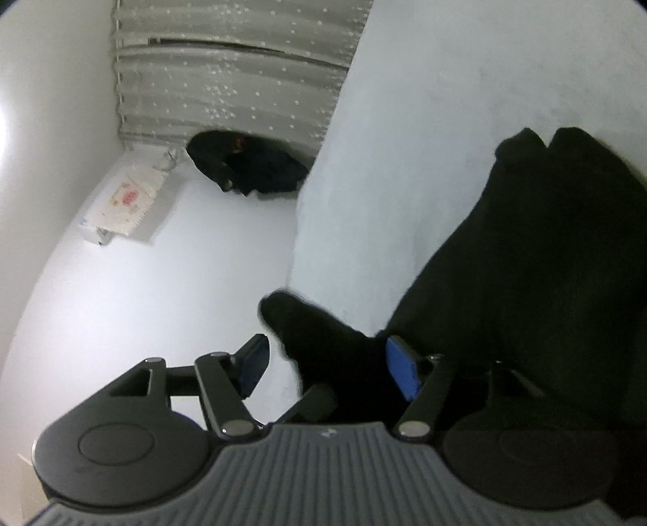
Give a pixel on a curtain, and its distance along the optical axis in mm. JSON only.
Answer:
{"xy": [235, 73], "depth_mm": 1966}

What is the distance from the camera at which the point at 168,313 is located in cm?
183.0

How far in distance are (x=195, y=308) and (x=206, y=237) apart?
0.61 meters

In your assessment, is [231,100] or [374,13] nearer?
[374,13]

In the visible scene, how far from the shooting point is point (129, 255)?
1951 millimetres

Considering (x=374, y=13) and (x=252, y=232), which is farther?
(x=252, y=232)

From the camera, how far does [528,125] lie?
130 millimetres

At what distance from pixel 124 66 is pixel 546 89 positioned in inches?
120.25

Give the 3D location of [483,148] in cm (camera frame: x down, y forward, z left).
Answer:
(-8.3, 17.7, -10.8)

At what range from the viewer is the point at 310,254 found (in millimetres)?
949

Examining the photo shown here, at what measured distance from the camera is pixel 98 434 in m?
0.04

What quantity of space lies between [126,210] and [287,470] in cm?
255.3

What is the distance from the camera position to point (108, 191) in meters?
2.02

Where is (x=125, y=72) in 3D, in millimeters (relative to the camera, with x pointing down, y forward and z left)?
(-1760, 1810, 1813)

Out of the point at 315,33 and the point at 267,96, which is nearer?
the point at 315,33

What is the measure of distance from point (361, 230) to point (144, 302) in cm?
192.8

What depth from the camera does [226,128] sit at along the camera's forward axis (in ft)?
7.81

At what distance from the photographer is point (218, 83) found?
6.657 feet
